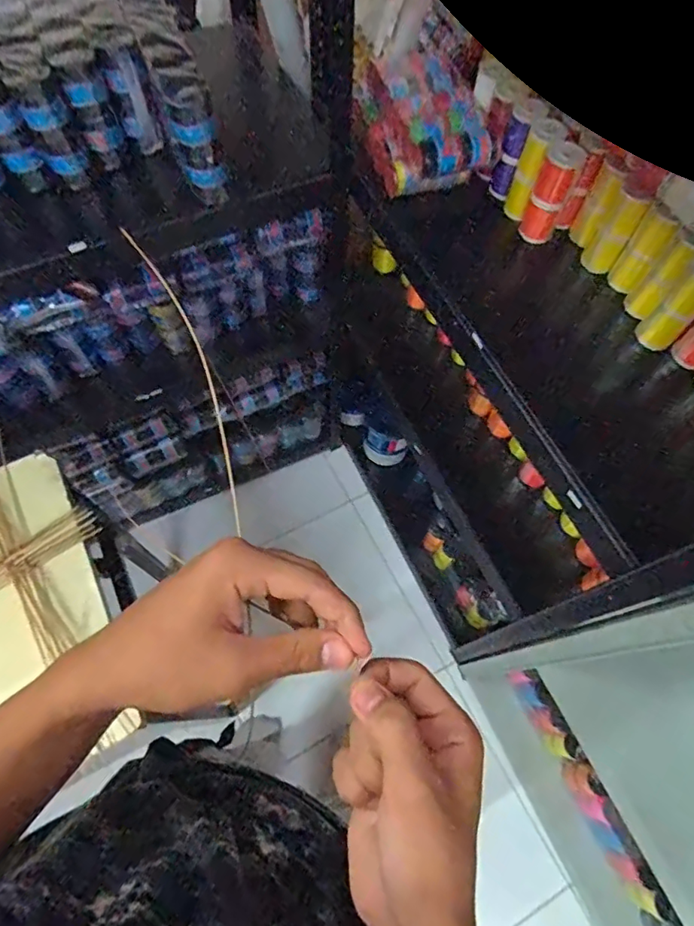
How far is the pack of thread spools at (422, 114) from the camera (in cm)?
70.3
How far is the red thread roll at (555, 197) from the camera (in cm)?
64.1
